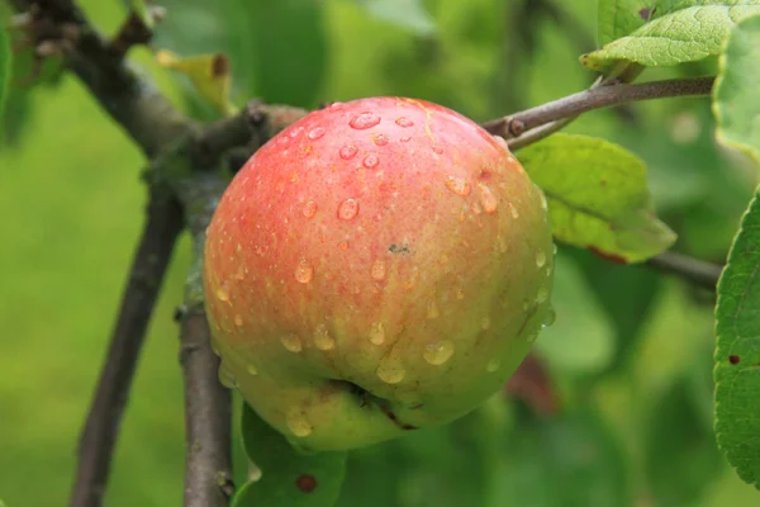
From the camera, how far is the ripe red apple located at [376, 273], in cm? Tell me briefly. Around 28.5cm.
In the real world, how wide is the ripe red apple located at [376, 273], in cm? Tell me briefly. That'd be about 7.1cm.
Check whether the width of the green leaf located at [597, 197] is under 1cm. Nope.
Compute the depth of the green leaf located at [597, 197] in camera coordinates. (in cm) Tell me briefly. Somewhere near 35.0cm.
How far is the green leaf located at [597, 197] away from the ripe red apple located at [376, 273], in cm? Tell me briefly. roughly 8.5cm
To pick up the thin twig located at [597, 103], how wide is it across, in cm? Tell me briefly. Roughly 0.4cm.
